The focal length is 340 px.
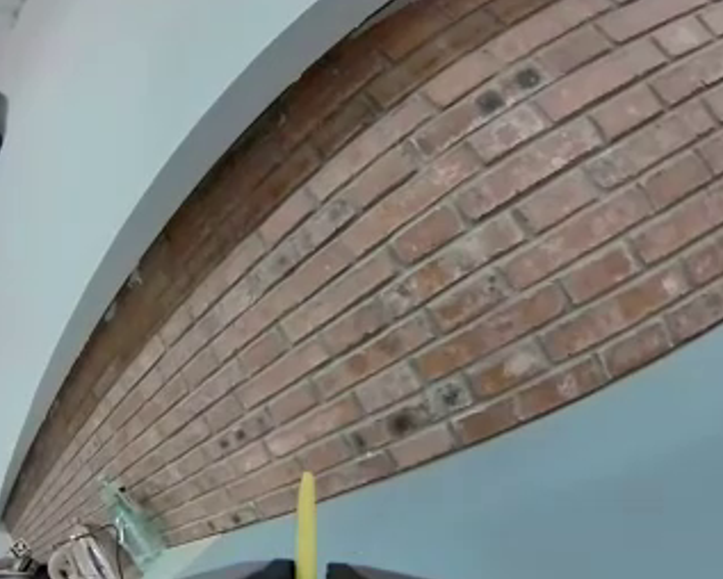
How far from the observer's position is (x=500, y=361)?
502 millimetres

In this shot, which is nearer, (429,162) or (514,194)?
(514,194)

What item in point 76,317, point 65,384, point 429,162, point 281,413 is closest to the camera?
point 429,162

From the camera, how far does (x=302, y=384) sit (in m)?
0.608

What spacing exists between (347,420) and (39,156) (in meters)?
1.024

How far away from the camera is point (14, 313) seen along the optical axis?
797 millimetres

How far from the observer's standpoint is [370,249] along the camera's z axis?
573mm

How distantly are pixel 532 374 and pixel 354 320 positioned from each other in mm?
287

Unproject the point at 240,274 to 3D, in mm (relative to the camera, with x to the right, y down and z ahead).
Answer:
(-228, -35, 653)

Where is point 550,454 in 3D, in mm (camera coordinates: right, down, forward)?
(240, 186, 374)

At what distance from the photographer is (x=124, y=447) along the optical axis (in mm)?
810

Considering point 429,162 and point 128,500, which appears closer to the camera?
point 429,162

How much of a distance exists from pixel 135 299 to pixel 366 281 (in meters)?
0.587

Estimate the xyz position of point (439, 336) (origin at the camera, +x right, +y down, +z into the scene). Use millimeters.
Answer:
(119, 68, 533)

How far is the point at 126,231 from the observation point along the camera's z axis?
598 millimetres

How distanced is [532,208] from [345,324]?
33.3 cm

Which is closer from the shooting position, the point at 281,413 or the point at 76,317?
the point at 281,413

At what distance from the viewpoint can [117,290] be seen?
28.24 inches

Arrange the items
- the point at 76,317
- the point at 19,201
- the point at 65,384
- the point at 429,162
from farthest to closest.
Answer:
the point at 65,384 → the point at 19,201 → the point at 76,317 → the point at 429,162

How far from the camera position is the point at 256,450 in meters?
0.644

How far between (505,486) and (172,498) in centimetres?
86.6

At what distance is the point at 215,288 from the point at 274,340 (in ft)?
0.568

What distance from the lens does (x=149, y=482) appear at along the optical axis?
77.6 centimetres
